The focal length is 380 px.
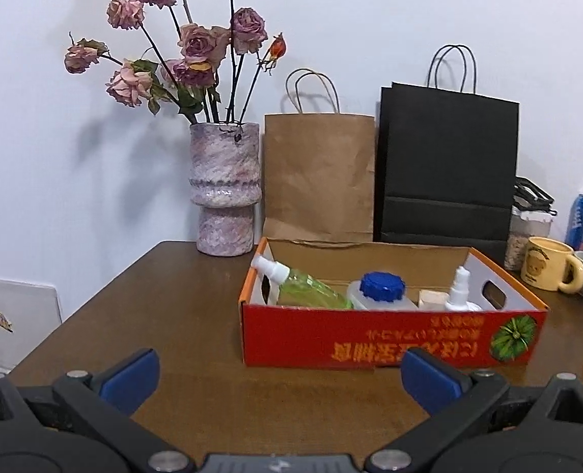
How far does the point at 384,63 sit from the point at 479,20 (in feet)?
0.823

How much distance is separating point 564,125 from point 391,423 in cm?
79.4

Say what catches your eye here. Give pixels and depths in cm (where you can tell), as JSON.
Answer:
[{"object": "worktop", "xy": [161, 324], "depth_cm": 43.9}, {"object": "pale block", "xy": [431, 300]}, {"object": "red cardboard box", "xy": [390, 337], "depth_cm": 35.1}]

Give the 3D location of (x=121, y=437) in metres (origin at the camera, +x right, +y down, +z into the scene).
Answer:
(-0.034, 0.039, 0.062)

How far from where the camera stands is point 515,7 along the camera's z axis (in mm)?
622

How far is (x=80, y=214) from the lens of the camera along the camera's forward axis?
813 mm

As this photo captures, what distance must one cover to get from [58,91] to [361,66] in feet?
2.254

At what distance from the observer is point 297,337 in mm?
353

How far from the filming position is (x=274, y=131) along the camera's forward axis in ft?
2.315

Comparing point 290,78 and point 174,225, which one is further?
point 174,225

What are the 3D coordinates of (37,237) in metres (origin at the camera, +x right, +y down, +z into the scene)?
(-0.664, -0.007, 0.837)

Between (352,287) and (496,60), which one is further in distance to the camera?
(496,60)

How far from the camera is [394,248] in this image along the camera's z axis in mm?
564

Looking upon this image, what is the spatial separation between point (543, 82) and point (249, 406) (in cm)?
85.9

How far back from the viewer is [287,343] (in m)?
0.355

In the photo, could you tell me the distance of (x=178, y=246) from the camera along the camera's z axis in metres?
0.743

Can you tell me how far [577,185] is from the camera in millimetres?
718

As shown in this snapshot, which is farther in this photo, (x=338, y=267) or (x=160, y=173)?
(x=160, y=173)
